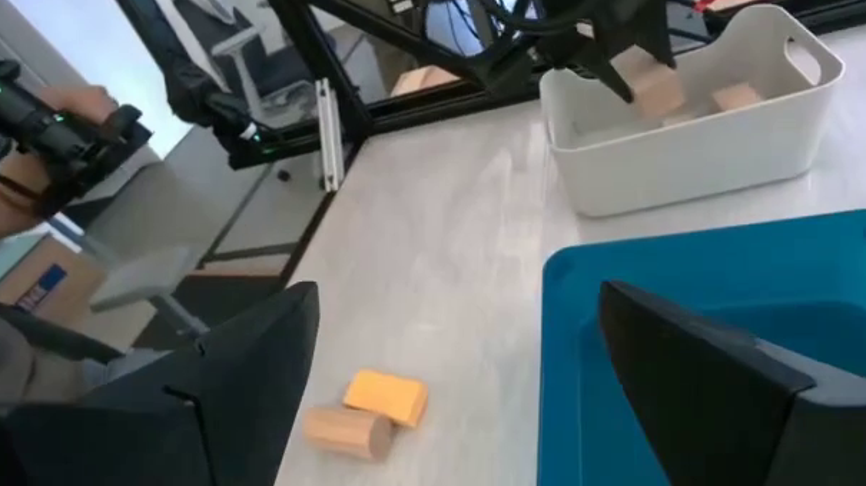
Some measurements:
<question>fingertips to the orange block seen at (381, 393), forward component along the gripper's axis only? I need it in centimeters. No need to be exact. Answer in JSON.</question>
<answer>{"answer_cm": 18}</answer>
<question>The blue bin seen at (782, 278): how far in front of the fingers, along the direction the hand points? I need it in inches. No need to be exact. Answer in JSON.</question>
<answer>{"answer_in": 6}</answer>
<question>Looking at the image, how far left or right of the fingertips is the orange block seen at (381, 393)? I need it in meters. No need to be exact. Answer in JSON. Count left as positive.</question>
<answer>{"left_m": 0.04}</answer>
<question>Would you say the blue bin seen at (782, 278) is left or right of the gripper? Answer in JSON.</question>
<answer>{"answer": "right"}</answer>
